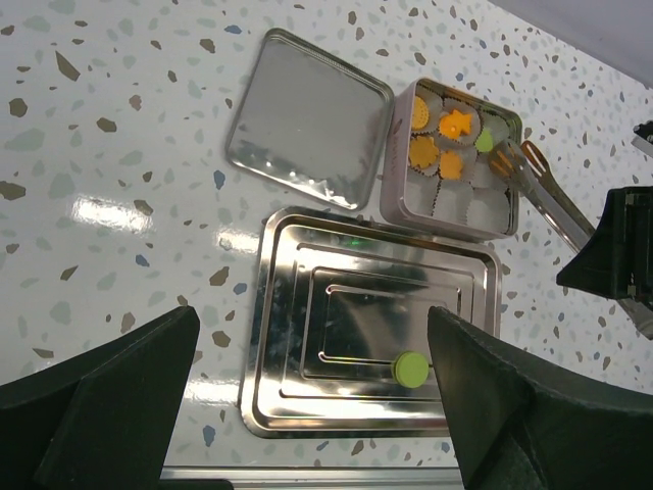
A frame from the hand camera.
From the tips of the fingers, how far is it to the tray at 350,286, in centimeters? No need to be exact. Digits only.

34

Please say distance from gripper finger tip until the lid at 309,130. (Unit: centimeters) No need to be exact. Digits only.

38

